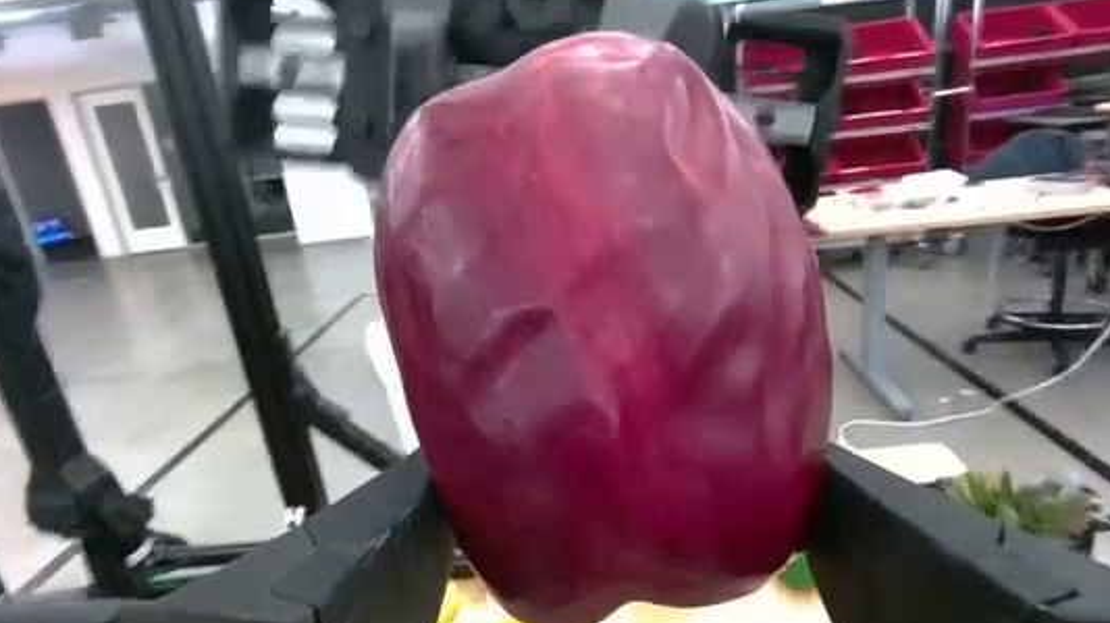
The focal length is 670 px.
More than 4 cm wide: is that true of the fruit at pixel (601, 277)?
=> yes
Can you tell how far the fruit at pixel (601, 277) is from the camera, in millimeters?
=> 81 mm
